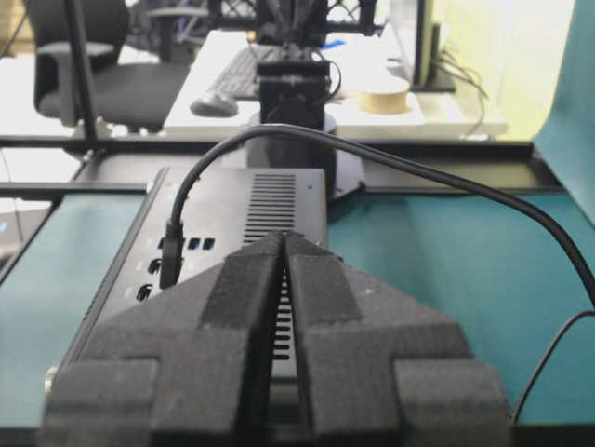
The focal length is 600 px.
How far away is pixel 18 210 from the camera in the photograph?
0.68m

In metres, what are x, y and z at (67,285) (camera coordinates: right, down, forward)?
(-0.205, 0.047, 0.547)

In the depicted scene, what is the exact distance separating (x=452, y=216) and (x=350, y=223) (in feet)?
0.37

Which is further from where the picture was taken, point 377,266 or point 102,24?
point 102,24

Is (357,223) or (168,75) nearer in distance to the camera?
(357,223)

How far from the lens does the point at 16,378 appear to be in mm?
450

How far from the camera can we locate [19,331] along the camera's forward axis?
1.634ft

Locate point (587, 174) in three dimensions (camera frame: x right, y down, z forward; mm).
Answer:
(310, -62, 637)

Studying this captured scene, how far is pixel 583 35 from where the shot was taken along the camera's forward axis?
0.64m

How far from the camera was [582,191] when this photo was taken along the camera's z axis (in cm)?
64.4

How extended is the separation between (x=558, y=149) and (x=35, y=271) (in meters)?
0.59

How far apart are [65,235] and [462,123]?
0.64 meters

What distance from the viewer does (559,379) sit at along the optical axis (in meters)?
0.46

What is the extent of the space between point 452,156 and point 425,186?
0.10 meters

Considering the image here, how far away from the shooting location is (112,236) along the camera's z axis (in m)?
0.62

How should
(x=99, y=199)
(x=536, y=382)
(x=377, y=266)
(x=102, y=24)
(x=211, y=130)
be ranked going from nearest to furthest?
(x=536, y=382) < (x=377, y=266) < (x=99, y=199) < (x=211, y=130) < (x=102, y=24)

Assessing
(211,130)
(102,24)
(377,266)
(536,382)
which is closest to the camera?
(536,382)

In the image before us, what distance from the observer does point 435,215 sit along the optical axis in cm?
66.5

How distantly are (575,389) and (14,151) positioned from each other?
75.6 cm

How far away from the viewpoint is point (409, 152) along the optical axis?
2.657 feet

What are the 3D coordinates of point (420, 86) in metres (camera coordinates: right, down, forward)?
(0.232, -0.268, 1.100)

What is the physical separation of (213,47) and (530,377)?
109.7cm

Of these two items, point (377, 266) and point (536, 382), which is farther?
point (377, 266)
